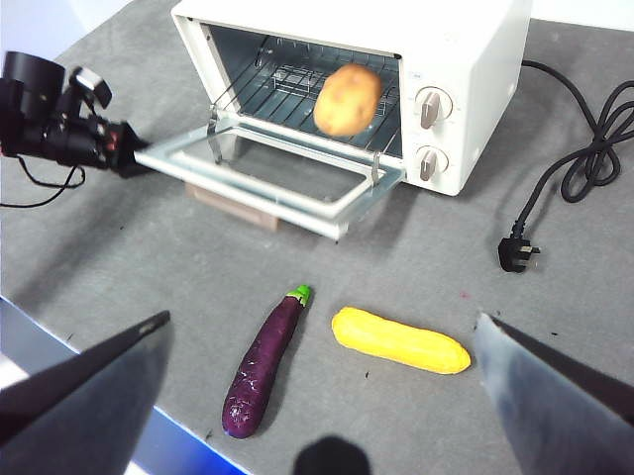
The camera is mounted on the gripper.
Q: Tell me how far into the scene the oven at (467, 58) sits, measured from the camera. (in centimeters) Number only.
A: 37.9
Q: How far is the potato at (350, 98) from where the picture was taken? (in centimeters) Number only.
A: 47.5
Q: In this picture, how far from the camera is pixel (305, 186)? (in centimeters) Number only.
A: 59.9
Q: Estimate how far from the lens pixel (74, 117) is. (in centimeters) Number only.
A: 52.4
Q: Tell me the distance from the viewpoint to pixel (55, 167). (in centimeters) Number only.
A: 70.4
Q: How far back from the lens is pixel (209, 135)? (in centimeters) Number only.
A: 65.7
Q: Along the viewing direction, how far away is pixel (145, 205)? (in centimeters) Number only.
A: 62.5
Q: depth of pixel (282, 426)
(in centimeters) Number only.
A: 42.2
